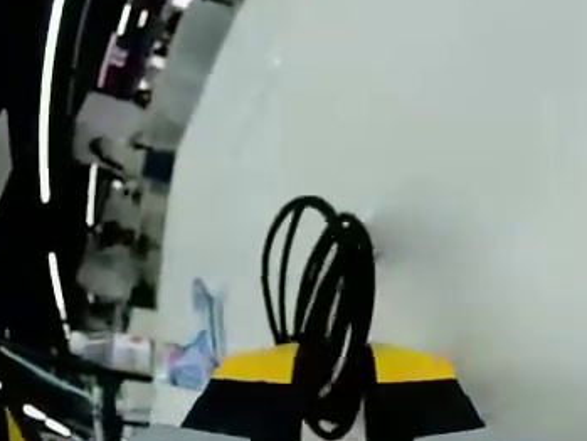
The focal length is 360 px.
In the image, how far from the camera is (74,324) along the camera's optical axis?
446.5 cm

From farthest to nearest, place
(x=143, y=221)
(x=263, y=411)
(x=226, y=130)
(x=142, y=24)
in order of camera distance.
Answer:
(x=143, y=221)
(x=142, y=24)
(x=226, y=130)
(x=263, y=411)

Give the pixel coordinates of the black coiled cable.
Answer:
(318, 297)

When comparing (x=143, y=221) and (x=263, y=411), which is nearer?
(x=263, y=411)

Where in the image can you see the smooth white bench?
(574, 128)

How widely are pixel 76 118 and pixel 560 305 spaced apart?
4757 millimetres

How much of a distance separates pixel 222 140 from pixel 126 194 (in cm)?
420.0

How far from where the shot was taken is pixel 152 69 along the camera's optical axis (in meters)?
3.35

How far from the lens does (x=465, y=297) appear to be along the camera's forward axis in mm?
141

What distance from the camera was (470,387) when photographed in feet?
0.42

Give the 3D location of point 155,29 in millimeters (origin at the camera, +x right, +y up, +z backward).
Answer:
(-1456, 1895, -3074)

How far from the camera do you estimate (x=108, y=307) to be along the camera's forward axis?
15.144 ft

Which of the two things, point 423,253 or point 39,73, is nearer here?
point 423,253

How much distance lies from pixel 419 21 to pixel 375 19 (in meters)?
0.06

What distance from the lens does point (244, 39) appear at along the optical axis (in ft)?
2.29

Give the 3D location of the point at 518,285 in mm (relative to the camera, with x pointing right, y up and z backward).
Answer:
(87, -28, -118)

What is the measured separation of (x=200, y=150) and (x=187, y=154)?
0.894 feet

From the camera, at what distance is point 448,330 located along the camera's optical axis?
0.14 meters

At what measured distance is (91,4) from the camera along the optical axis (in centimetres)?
377.1
